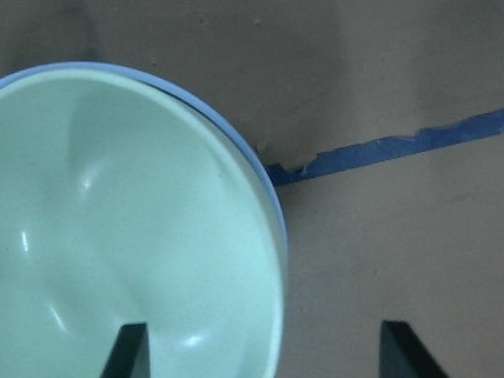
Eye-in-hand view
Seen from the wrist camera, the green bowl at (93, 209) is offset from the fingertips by 2.6 inches to the left.
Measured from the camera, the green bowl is 9.0 inches away.
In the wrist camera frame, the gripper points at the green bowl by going up.
